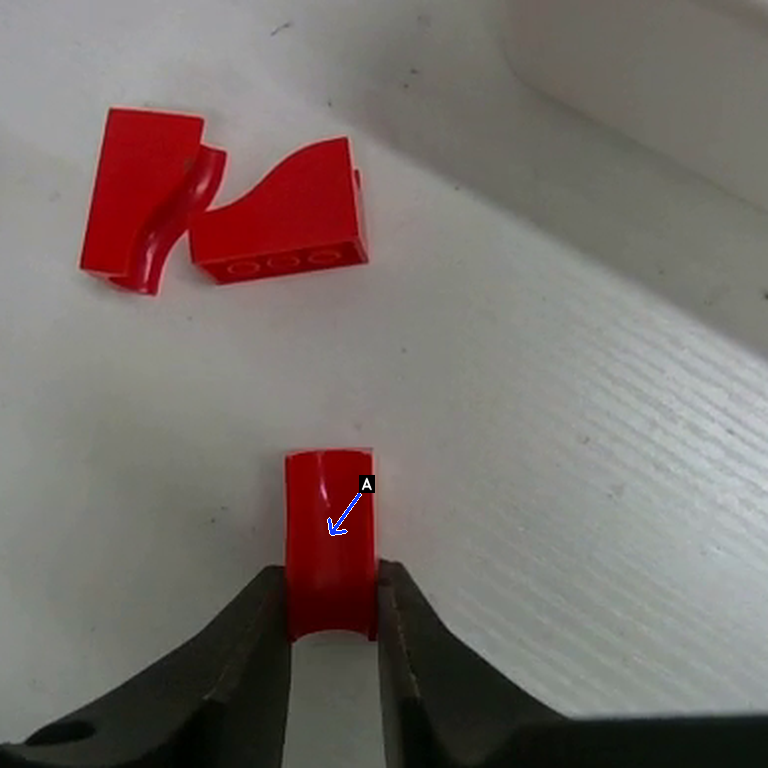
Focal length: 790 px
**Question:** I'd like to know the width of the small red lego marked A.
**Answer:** About 16 mm.

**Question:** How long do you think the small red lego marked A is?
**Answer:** About 33 mm.

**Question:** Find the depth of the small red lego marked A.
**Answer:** About 145 mm.

